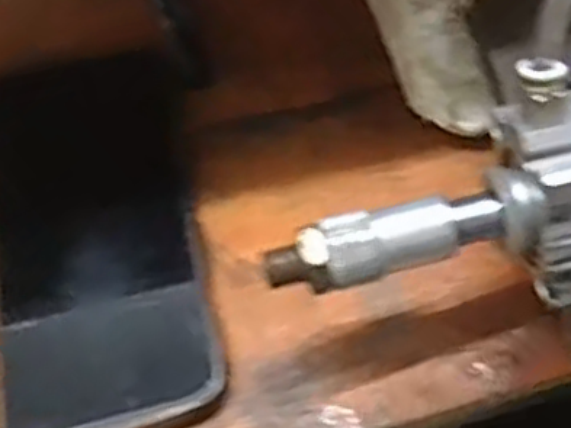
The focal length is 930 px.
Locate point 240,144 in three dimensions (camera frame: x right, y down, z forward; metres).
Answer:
(-0.018, -0.030, 0.404)

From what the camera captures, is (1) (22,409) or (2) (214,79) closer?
(1) (22,409)

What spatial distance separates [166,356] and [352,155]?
114 mm

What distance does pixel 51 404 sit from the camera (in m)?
0.349

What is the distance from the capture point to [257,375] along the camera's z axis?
13.92 inches

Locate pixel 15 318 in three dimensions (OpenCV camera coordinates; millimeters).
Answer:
(-97, 38, 368)

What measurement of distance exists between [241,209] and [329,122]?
56mm

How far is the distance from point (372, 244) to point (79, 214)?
0.142 m

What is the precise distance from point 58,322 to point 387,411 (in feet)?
0.410

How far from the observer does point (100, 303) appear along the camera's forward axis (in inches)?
14.28

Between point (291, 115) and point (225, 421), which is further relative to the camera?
point (291, 115)

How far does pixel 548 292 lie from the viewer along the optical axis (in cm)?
30.2

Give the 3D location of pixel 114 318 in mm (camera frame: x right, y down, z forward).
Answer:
(-61, 38, 358)

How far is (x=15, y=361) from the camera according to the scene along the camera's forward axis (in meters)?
0.360

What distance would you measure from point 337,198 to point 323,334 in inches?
2.36

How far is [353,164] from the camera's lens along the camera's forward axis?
39.3 centimetres

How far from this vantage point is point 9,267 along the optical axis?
0.380 metres

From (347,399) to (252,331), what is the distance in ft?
0.149

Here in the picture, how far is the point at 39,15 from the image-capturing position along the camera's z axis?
0.448 m

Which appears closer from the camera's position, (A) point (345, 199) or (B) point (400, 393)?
(B) point (400, 393)

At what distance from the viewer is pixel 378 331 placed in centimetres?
36.0
